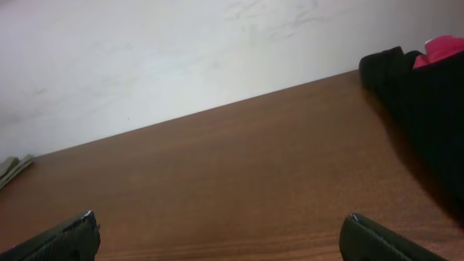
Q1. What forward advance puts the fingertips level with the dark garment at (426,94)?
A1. About 283 millimeters

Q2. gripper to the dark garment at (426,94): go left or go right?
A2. Right

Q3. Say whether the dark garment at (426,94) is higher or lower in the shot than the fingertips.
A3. Higher

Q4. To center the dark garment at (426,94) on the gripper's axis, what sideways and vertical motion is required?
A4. Right: 293 millimeters, then down: 36 millimeters

